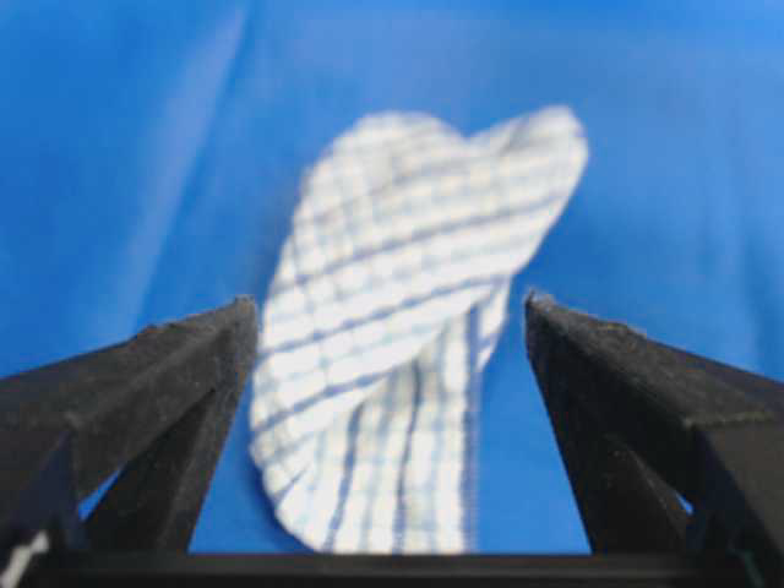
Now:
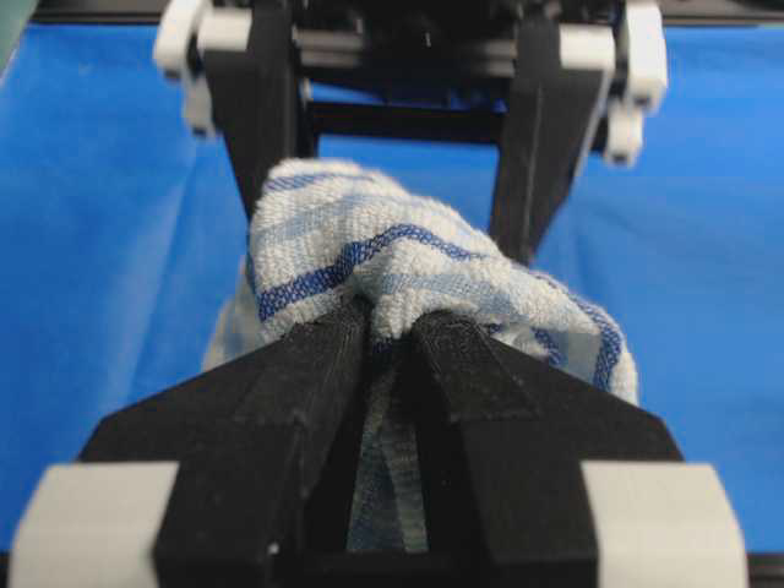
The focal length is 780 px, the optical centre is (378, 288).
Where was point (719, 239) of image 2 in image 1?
out of view
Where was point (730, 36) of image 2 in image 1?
out of view
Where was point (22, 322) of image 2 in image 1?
[54, 139]
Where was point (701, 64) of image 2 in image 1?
out of view
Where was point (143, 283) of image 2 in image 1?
[200, 106]
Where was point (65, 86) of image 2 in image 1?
out of view
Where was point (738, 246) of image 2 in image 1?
out of view
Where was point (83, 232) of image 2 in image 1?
[132, 40]
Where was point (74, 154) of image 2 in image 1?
out of view
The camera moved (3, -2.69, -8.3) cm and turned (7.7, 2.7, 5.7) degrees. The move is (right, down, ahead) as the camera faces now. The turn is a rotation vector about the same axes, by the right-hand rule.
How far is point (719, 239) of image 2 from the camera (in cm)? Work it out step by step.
In image 1: out of view, so can't triangulate
Estimated depth ≈ 50.1 cm
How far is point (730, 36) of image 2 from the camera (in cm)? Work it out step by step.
In image 1: out of view, so can't triangulate
Estimated depth ≈ 62.9 cm
